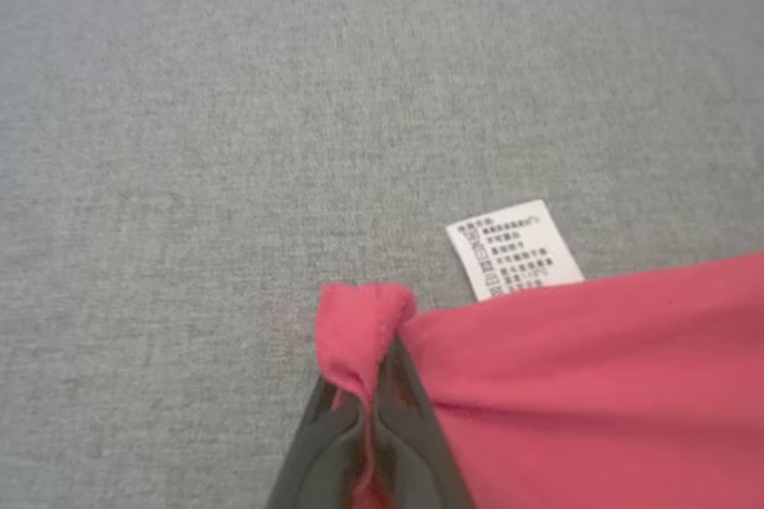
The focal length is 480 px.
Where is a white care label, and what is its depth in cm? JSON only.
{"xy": [513, 248], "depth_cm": 11.3}
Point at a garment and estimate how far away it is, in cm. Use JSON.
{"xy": [669, 422], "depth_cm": 9.6}
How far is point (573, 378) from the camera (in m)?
0.100
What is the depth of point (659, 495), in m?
0.091
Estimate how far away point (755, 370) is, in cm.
9.9
